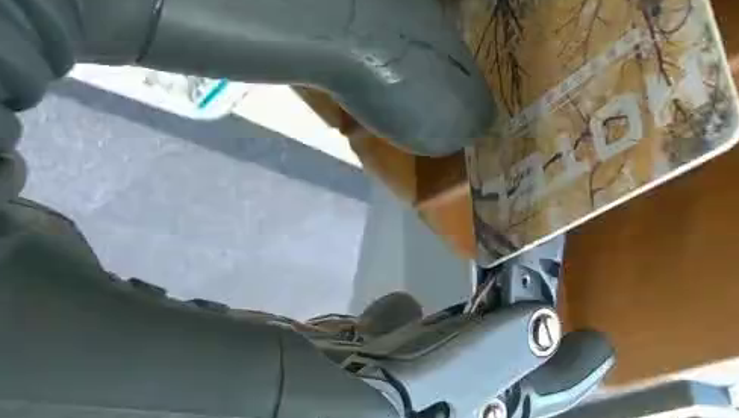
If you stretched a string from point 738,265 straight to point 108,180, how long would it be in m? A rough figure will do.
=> It comes to 1.8 meters.
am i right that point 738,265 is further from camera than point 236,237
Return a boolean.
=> false
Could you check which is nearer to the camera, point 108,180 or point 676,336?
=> Point 676,336.
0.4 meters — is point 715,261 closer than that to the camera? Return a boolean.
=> true
